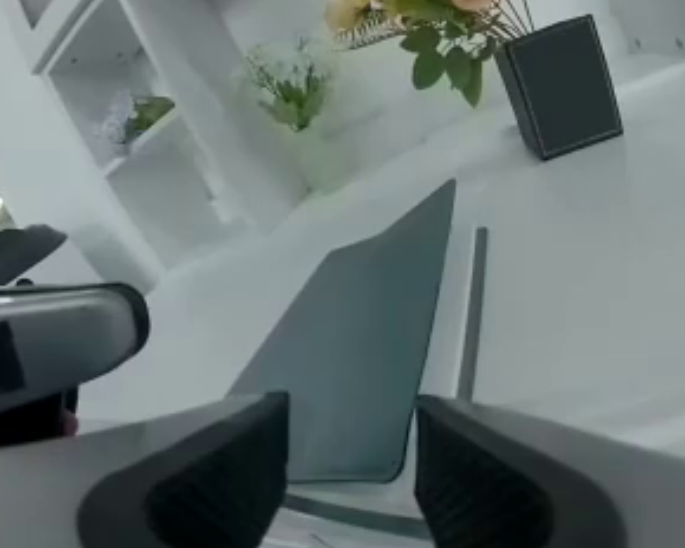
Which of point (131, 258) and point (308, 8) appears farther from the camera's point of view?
point (131, 258)

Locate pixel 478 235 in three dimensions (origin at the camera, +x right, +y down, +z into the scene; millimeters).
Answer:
(104, -28, 260)

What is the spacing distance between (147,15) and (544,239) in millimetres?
640

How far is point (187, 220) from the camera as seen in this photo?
2.579 ft

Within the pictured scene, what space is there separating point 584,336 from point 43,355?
20.7 cm

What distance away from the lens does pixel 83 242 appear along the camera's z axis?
3.798ft

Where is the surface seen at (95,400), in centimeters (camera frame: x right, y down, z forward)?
(-30.3, 16.4, 38.7)

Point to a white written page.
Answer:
(331, 546)

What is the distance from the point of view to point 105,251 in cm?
114.3

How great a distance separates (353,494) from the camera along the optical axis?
5.79 inches

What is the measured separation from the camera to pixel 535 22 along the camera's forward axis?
47.7cm

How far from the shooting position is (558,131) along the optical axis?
11.26 inches

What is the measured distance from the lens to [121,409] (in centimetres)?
33.6

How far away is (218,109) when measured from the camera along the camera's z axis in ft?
1.828

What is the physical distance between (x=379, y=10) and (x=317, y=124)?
37.0cm

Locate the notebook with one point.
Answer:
(362, 320)

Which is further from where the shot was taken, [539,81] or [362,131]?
[362,131]

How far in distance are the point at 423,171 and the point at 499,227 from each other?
0.236 m

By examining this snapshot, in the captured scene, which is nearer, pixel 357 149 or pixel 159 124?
pixel 159 124

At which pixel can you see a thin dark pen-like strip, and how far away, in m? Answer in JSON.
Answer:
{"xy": [473, 303], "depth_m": 0.201}
